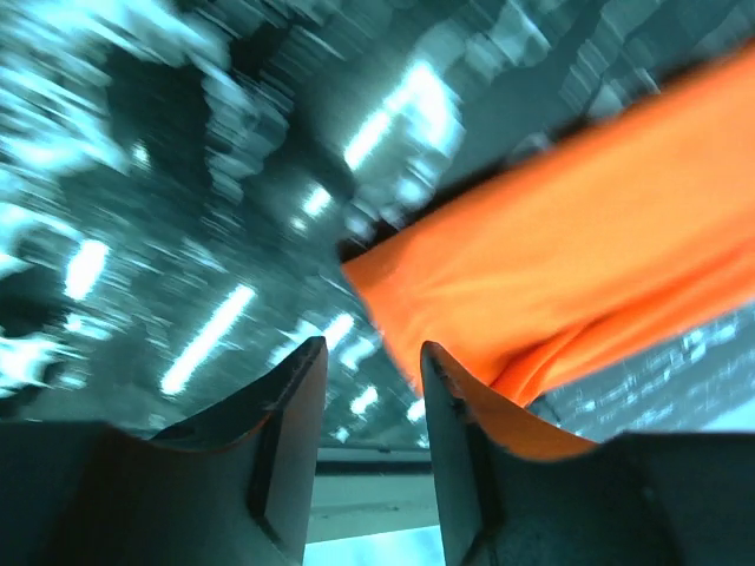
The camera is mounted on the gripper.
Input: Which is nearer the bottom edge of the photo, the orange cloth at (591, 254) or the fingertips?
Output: The fingertips.
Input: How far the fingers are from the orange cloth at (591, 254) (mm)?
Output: About 124 millimetres.
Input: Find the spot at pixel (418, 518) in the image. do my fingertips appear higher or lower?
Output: Higher.
